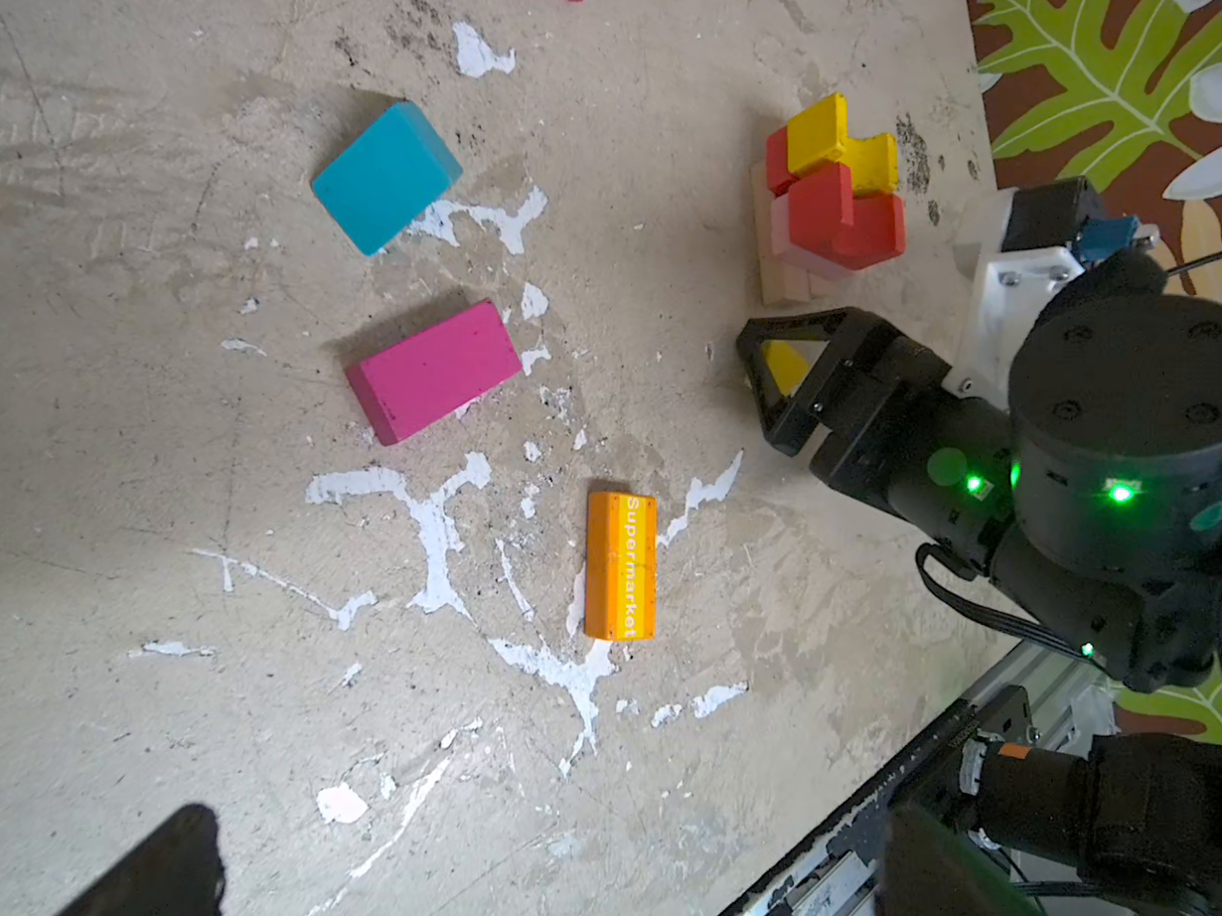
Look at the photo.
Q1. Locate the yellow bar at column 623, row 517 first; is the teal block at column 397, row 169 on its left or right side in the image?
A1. Left.

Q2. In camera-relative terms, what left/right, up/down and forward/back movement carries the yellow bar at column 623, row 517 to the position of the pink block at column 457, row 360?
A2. Left by 6.5 cm, up by 5.6 cm, back by 4.1 cm.

